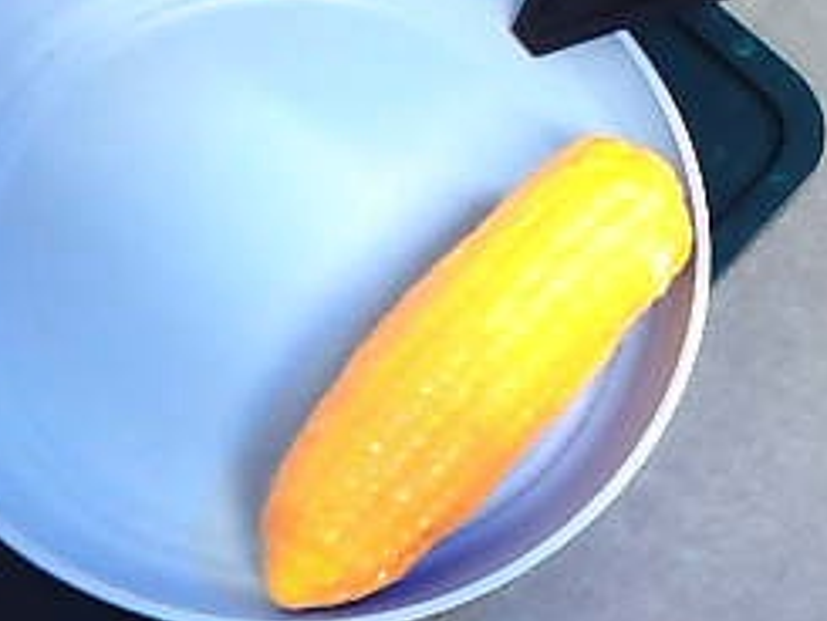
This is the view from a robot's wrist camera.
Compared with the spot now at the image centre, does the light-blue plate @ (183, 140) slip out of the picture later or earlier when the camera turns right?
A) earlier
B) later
A

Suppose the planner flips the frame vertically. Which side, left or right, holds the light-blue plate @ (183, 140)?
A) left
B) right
A

